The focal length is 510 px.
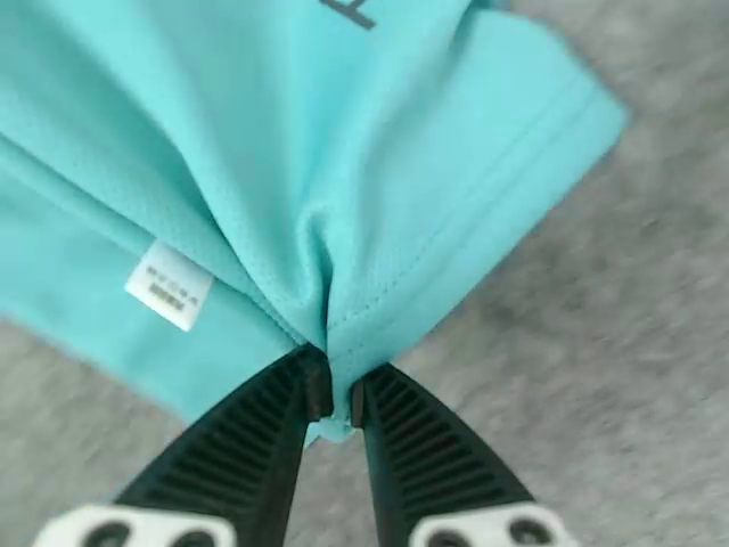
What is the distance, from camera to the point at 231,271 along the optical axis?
0.473 ft

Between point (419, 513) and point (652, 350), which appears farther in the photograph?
point (652, 350)

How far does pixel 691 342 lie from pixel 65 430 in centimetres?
21.7

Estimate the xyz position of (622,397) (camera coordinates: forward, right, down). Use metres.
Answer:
(0.185, 0.089, 0.044)

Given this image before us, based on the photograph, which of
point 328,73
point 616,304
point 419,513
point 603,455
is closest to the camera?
point 419,513

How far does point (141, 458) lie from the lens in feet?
0.60

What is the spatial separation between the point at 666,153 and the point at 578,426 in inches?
3.89

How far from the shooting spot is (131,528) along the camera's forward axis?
7.2 cm

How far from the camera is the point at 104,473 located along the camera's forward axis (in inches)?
7.20

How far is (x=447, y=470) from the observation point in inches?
3.50

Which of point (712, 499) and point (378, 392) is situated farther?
point (712, 499)

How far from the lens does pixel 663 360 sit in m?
0.18

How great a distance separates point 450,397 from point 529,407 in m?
0.03

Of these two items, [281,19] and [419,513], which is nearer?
[419,513]

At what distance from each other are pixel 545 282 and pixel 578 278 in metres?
0.01

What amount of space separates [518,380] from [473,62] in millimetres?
106

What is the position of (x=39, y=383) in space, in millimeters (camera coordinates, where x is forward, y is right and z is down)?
(169, -110, 36)

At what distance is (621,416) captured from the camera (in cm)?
18.8

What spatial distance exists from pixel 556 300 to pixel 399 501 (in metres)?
0.11

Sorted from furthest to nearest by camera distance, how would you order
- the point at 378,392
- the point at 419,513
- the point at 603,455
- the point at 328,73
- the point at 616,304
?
the point at 603,455 → the point at 616,304 → the point at 328,73 → the point at 378,392 → the point at 419,513

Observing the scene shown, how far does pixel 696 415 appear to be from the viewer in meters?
0.19

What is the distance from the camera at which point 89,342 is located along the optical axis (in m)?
0.15

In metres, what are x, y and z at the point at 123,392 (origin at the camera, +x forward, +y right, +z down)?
(0.172, -0.084, 0.039)
